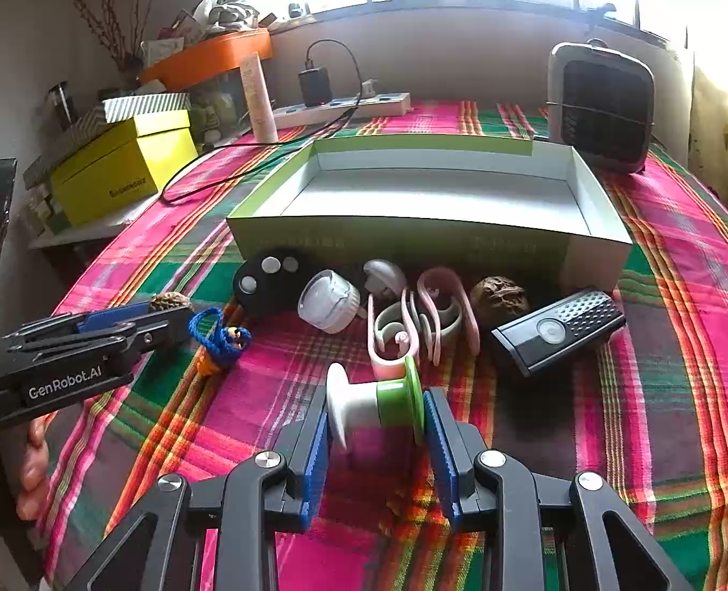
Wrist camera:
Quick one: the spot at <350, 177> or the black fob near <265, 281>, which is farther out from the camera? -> The spot at <350, 177>.
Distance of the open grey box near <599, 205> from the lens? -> 172 mm.
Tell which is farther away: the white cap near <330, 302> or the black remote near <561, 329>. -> The white cap.
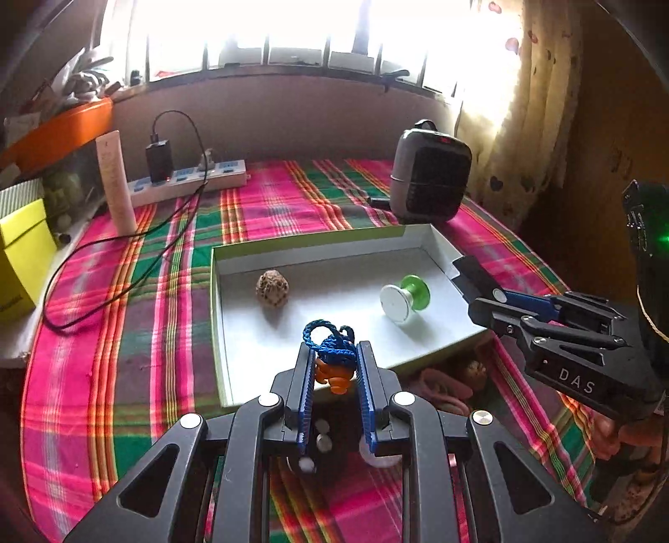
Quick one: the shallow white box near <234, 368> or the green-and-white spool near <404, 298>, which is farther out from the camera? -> The green-and-white spool.
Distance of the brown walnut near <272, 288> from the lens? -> 197 mm.
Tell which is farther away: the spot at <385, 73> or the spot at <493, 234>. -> The spot at <385, 73>.
